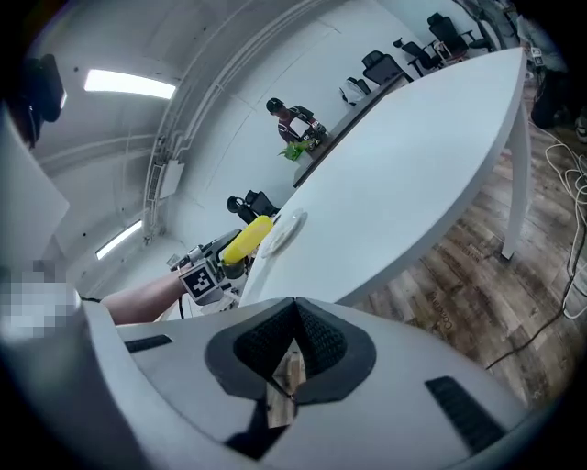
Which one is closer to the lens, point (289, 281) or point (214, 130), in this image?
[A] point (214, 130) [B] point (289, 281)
B
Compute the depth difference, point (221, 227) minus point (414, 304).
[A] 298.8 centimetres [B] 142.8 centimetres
A
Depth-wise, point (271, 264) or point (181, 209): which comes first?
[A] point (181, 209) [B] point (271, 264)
B
